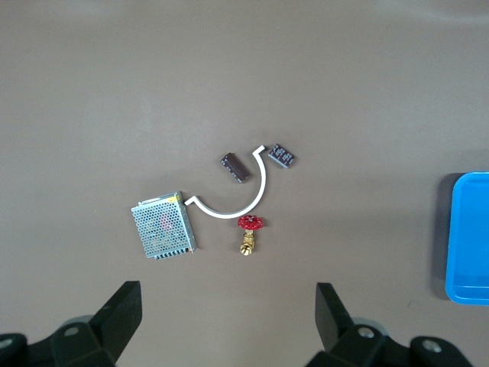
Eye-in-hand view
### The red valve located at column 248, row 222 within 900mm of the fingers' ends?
yep

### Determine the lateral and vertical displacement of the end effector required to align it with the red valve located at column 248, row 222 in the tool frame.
right 13mm, down 46mm

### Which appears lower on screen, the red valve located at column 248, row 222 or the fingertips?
the fingertips

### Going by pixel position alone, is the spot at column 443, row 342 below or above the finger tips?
below

